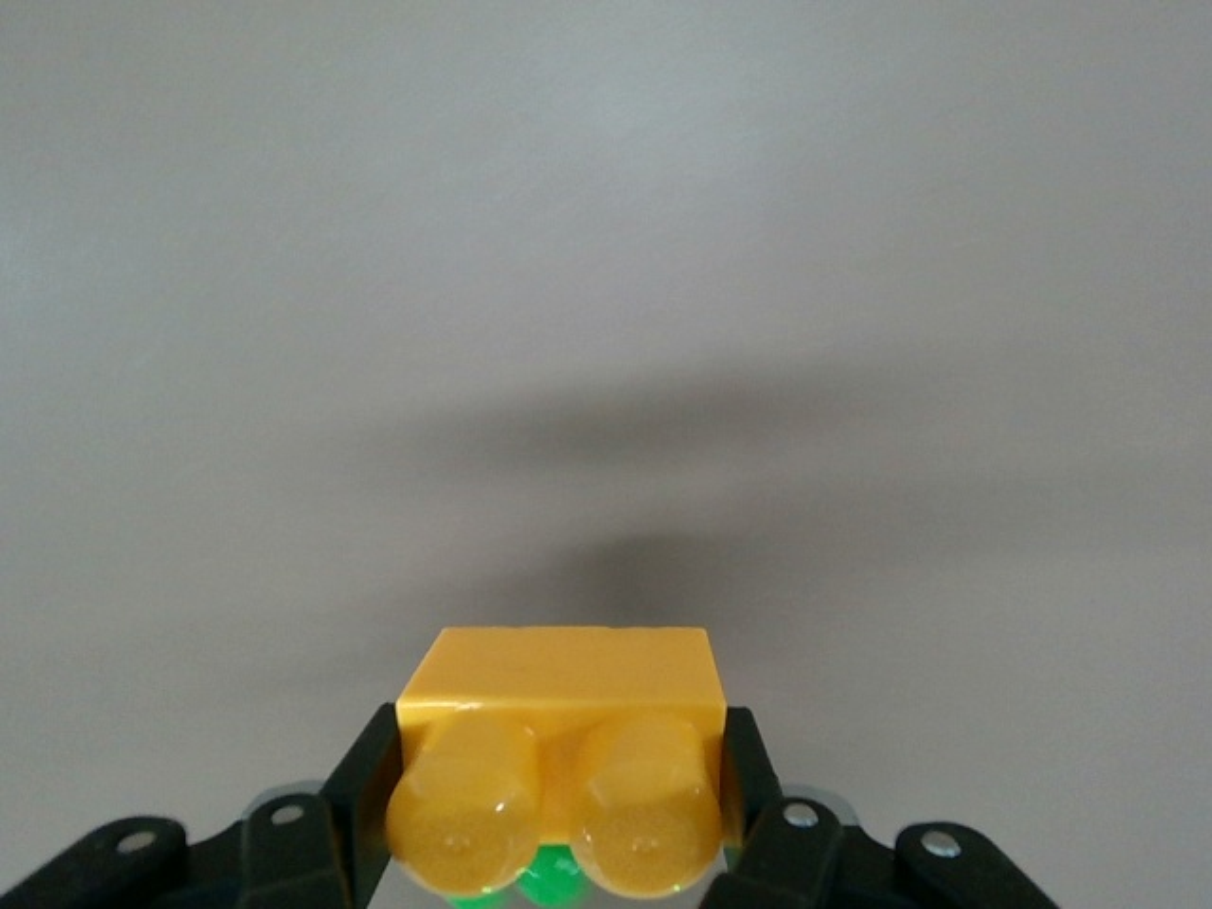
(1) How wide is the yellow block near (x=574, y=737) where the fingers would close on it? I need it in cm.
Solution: I'd estimate 5.6 centimetres.
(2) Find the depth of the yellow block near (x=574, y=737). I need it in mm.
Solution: 132 millimetres.
